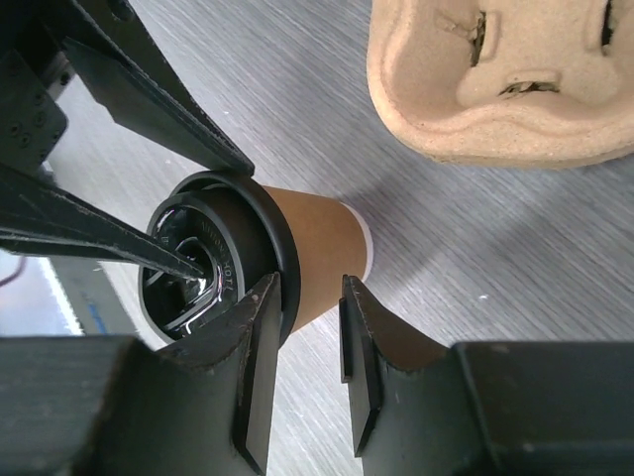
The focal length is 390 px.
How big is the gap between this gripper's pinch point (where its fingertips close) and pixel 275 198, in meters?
0.040

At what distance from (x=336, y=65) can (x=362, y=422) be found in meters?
0.207

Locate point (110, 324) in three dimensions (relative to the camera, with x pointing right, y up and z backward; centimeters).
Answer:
(-23.5, -9.9, -43.5)

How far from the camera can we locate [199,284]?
0.539ft

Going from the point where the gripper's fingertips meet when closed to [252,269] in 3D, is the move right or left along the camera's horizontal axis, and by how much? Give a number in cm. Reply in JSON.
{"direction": "left", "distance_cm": 2.2}

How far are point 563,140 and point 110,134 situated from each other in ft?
1.359

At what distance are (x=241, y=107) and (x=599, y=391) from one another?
0.935 feet

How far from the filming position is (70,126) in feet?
1.485

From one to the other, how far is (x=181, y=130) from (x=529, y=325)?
178 mm

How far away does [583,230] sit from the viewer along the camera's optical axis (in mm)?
167

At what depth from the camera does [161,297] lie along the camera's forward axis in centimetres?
17.6

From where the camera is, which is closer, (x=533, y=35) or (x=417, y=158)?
(x=533, y=35)

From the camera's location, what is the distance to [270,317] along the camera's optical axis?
0.113 metres

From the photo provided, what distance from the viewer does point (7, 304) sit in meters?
0.643

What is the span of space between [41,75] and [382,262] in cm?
18.1

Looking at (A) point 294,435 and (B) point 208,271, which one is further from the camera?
(A) point 294,435

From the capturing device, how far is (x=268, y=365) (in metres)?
0.105

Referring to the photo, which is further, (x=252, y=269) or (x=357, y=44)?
(x=357, y=44)

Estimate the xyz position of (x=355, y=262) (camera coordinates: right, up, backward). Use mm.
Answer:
(19, -13, -204)

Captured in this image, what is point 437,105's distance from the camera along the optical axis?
0.157 m

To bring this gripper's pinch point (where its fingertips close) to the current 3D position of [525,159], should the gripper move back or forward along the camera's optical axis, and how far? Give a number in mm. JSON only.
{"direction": "back", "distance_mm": 29}

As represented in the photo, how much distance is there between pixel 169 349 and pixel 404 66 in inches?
5.10

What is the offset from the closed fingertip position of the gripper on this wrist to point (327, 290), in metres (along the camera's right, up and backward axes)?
(0.007, -0.006, -0.027)

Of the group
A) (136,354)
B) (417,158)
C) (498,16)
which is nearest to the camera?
(136,354)

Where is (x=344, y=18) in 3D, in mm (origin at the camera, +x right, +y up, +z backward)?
(15, 129, -226)

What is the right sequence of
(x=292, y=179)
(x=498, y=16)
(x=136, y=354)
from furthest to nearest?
1. (x=292, y=179)
2. (x=498, y=16)
3. (x=136, y=354)

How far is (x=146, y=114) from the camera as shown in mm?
153
